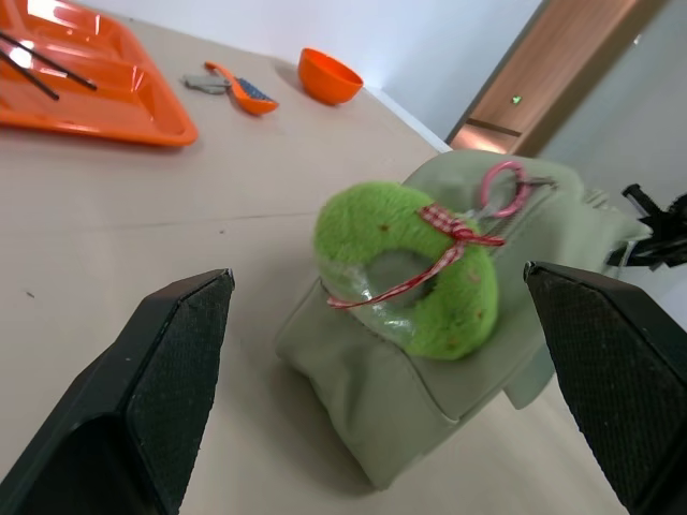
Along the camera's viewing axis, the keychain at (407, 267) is 16.5 cm out.
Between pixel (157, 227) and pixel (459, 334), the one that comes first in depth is pixel (459, 334).
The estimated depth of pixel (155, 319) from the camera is 7.1 cm.
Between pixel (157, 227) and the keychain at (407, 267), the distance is 18.3 cm.
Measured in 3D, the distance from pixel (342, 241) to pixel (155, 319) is 10.1 cm.
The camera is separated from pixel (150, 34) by 52.2 cm.
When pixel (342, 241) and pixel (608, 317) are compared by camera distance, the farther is pixel (342, 241).
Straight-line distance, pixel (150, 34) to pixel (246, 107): 17.6 cm.
